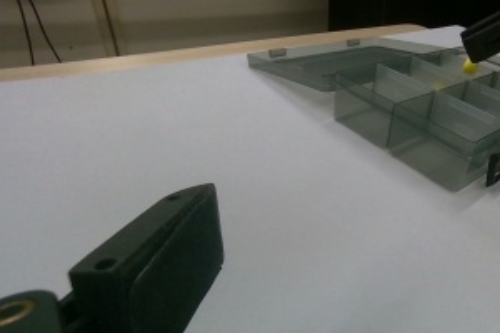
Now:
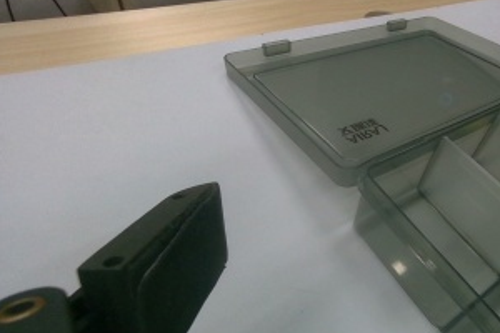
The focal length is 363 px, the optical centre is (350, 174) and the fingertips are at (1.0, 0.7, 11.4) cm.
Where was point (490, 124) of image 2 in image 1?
[408, 64]
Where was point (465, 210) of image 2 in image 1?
[397, 98]
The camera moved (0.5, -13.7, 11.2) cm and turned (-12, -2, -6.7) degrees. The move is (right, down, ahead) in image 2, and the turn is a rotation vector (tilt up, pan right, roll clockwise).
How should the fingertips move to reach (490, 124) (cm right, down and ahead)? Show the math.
Same point in image 1: (408, 64)
Lens distortion: small
With the camera's turn undone = (408, 64) rotated by (12, 2, 6.7) degrees = (445, -18)
Parallax in y = -18 - 124 = -142 px
Pixels from centre = -18 - 174 = -192 px
Depth = (focal length * move down - pixels from centre * move ahead) / parallax = (363 * (-13.7) - (-192) * 11.2) / (-142) = (-4973.1 - (-2150.4)) / (-142) = -2822.7 / (-142) = 19.9 cm
Right of the camera = (x - centre x) * depth / focal length = (490 - 350) * 19.9 / 363 = 7.7 cm
Down from the camera = (y - centre y) * depth / focal length = (124 - 174) * 19.9 / 363 = -2.7 cm
From the fingertips = (right, down, depth) - fingertips = (7.7, -2.7, 19.9) - (1.0, 0.7, 11.4) = (6.7, -3.4, 8.5) cm
Between the fingers? no
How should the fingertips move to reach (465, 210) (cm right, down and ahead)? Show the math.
Same point in image 1: (397, 98)
Lens distortion: small
With the camera's turn undone = (397, 98) rotated by (12, 2, 6.7) degrees = (428, 21)
Parallax in y = 21 - 210 = -189 px
Pixels from centre = 21 - 174 = -153 px
Depth = (focal length * move down - pixels from centre * move ahead) / parallax = (363 * (-13.7) - (-153) * 11.2) / (-189) = (-4973.1 - (-1713.6)) / (-189) = -3259.5 / (-189) = 17.2 cm
Right of the camera = (x - centre x) * depth / focal length = (465 - 350) * 17.2 / 363 = 5.4 cm
Down from the camera = (y - centre y) * depth / focal length = (210 - 174) * 17.2 / 363 = 1.7 cm
From the fingertips = (right, down, depth) - fingertips = (5.4, 1.7, 17.2) - (1.0, 0.7, 11.4) = (4.4, 1.0, 5.8) cm
Between the fingers? no
